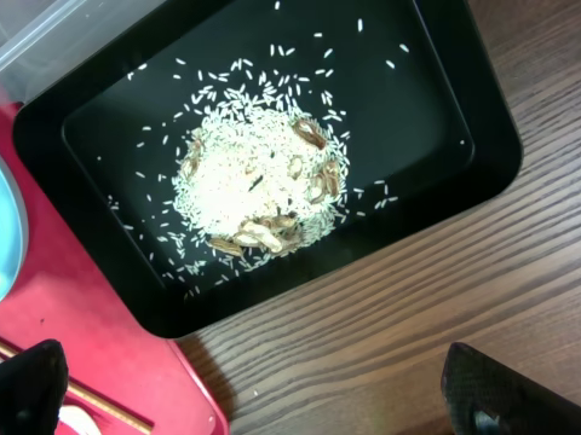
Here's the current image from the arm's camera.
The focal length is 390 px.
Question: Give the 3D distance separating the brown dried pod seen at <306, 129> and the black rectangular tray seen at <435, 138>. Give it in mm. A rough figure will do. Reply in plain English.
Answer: Looks like 84mm.

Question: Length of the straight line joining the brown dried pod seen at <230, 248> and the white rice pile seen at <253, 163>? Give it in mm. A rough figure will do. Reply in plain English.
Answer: They're about 65mm apart.

